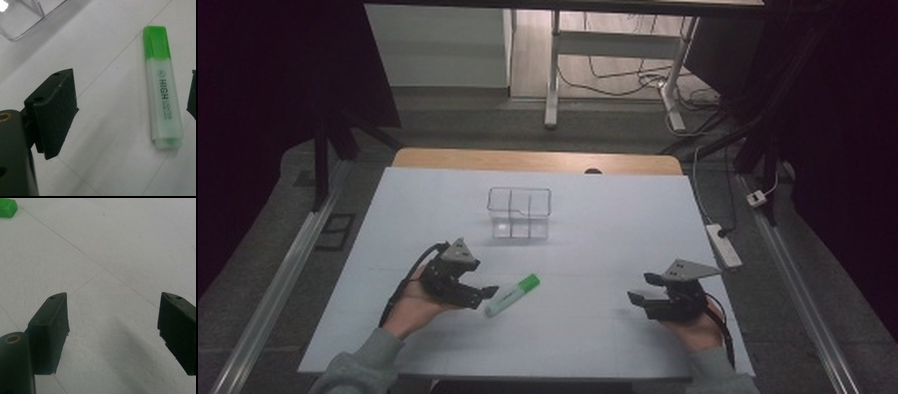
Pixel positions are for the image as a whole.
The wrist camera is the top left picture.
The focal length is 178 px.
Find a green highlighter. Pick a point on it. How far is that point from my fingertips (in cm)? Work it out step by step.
Where the fingertips would meet: pixel (128, 90), depth ≈ 10.8 cm
Green highlighter: pixel (162, 95), depth ≈ 15.1 cm
Forward = object depth - fingertip depth = 15.1 - 10.8 = 4.3 cm
Right of the fingertips ≈ 3.1 cm
Down from the fingertips ≈ 0.2 cm
Straight-line distance = sqrt(forward^2 + right^2 + down^2) = sqrt(4.3^2 + 3.1^2 + 0.2^2) = 5.3 cm
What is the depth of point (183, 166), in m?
0.146
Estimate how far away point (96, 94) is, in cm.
16.4
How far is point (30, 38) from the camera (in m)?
0.182
